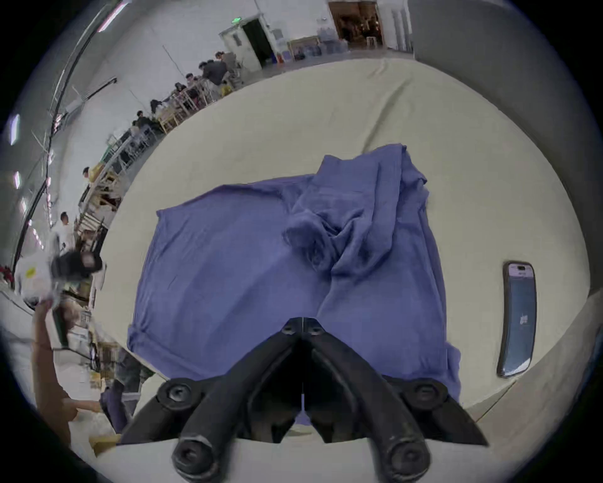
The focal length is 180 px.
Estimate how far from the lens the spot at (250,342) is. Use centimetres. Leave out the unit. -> 19.6
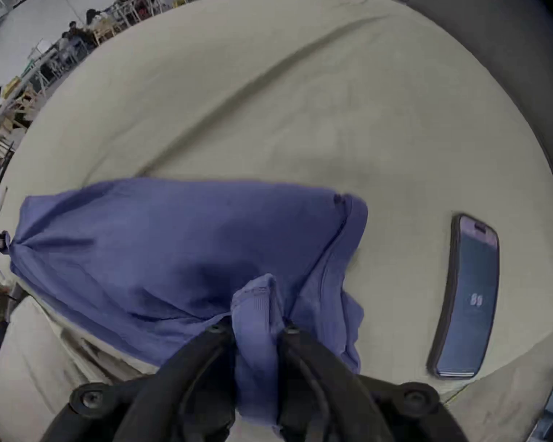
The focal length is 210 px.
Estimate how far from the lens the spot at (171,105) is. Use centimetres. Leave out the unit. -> 24.0
